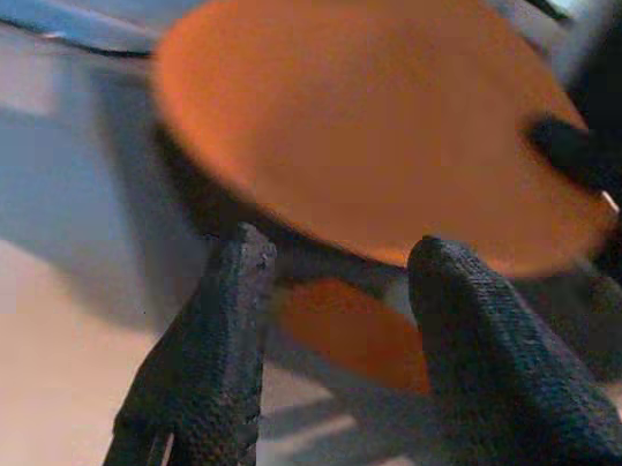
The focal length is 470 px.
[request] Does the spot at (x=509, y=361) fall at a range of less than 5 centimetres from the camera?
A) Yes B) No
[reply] B)
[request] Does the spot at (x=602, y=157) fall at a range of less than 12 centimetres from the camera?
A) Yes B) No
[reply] B)
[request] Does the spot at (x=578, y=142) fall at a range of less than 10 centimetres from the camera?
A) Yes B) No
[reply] B)
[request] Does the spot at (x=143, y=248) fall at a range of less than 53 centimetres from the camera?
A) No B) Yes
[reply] B)
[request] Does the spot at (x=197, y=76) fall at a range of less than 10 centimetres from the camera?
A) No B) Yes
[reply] A)
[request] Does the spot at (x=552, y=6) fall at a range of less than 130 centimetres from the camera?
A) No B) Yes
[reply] B)
